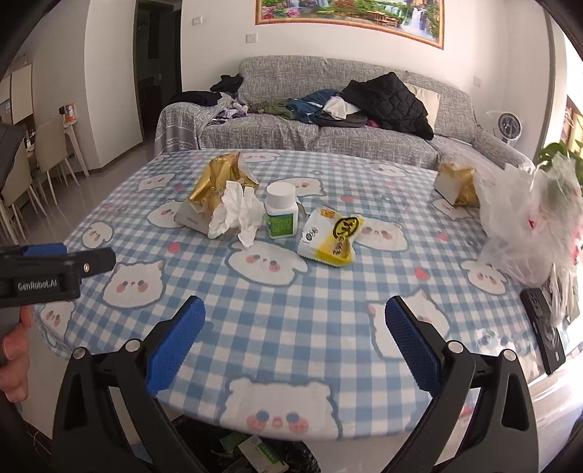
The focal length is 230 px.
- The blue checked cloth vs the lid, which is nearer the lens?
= blue checked cloth
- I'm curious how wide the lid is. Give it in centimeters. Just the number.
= 3.6
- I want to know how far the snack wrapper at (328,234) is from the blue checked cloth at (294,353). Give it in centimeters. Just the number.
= 17.5
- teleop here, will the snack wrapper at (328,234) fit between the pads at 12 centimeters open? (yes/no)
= Yes.
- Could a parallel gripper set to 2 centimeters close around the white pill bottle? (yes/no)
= No.
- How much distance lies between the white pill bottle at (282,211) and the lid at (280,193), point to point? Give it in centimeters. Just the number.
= 2.4
